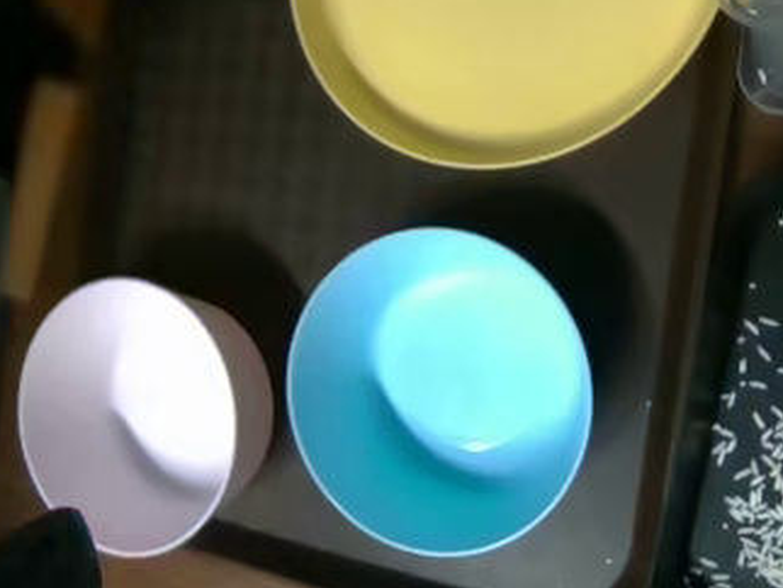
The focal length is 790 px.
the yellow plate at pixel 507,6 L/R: right
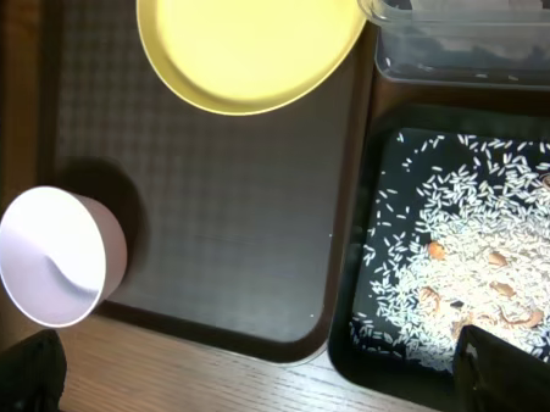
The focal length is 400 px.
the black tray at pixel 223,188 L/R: left
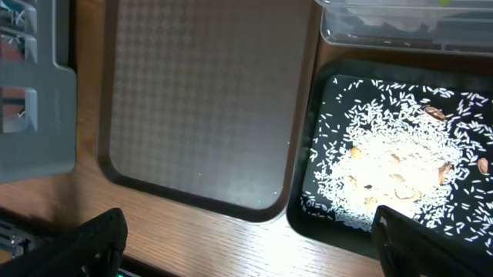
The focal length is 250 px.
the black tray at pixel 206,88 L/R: left
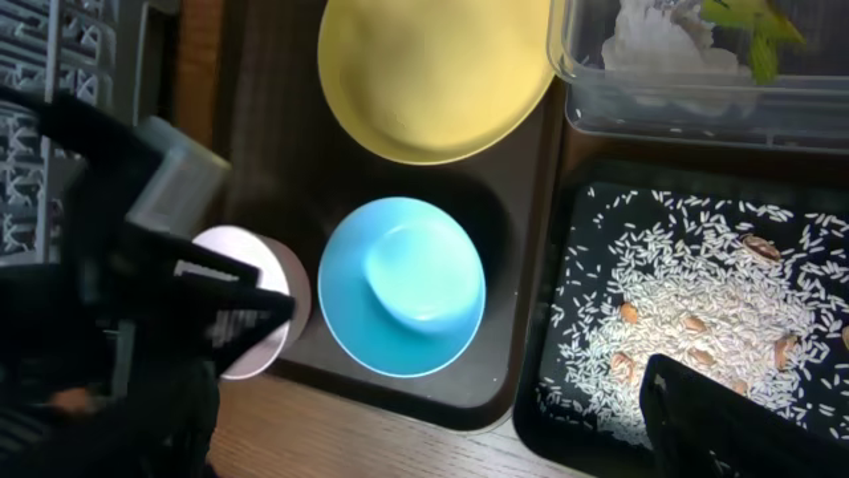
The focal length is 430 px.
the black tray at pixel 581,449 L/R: right
